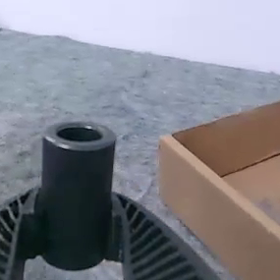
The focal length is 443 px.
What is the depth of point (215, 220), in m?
0.207
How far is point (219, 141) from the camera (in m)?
0.260
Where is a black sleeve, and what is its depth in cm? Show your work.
Position in the image: (76, 191)
Edge pixels: (70, 269), (77, 122)
Apparent size = sqrt((77 - 70)^2 + (269 - 122)^2) = 147 px
Physical size ≈ 4.0 cm
Depth = focal length * physical size / apparent size = 443 * 4.0 / 147 = 12.1 cm
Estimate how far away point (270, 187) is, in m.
0.261
